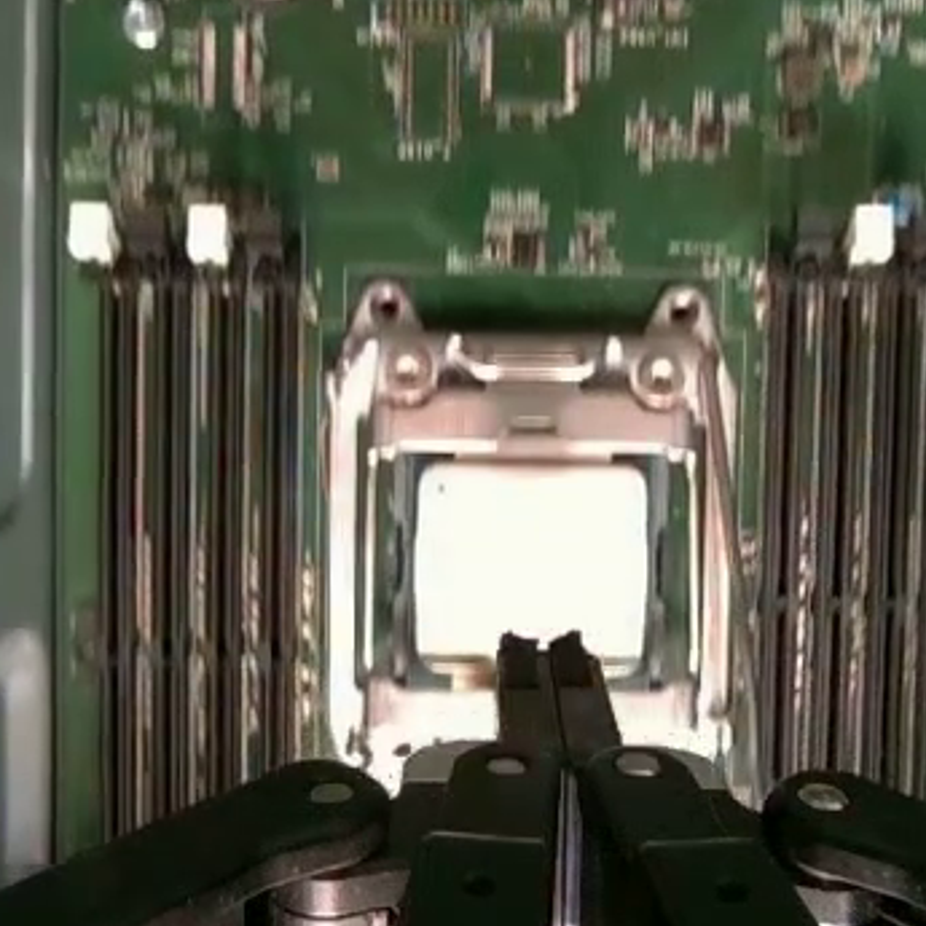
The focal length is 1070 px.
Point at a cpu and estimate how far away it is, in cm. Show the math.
Position in the image: (530, 562)
Edges: (411, 566), (648, 570)
Size in the image = sqrt((648 - 411)^2 + (570 - 566)^2) = 237 px
Physical size: about 4.4 cm
Depth = focal length * physical size / size in the image = 1070 * 4.4 / 237 = 19.9 cm
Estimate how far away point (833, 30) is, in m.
0.20
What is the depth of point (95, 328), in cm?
20.2
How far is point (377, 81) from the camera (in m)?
0.20
